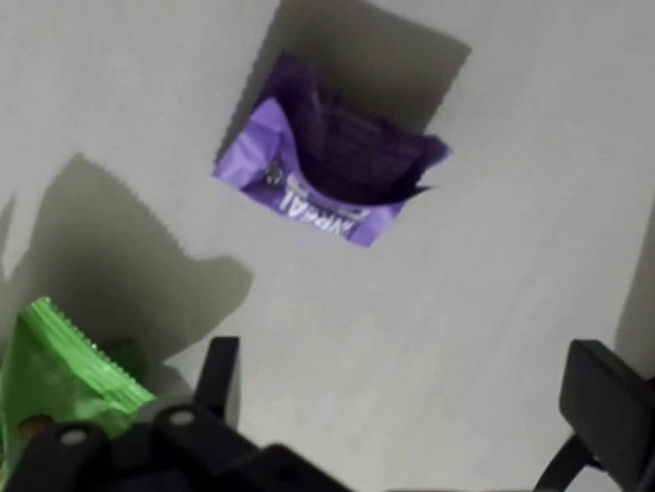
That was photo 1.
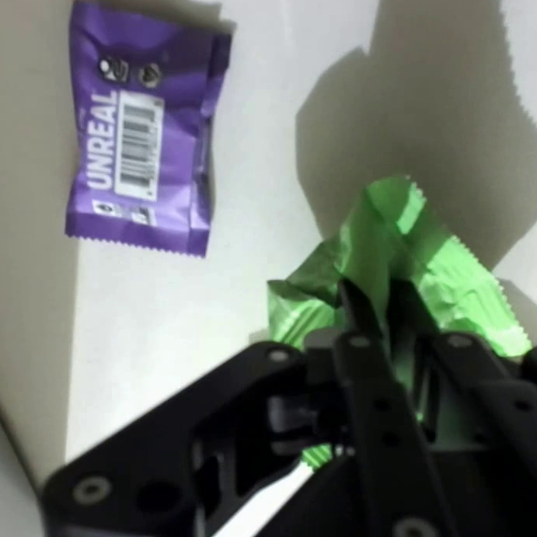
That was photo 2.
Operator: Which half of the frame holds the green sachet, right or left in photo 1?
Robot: left
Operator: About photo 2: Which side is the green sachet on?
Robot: right
